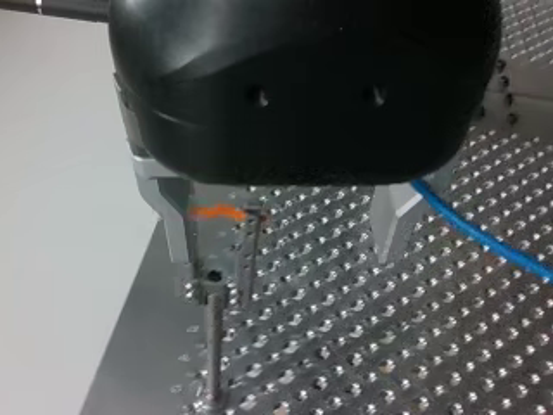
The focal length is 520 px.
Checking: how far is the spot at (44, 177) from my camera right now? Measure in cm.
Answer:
43.4
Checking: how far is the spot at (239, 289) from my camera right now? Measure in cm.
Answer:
21.3
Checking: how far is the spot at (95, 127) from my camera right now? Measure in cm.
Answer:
48.8
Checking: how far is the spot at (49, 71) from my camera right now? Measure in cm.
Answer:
55.2
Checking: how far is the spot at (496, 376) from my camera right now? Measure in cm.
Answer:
33.1
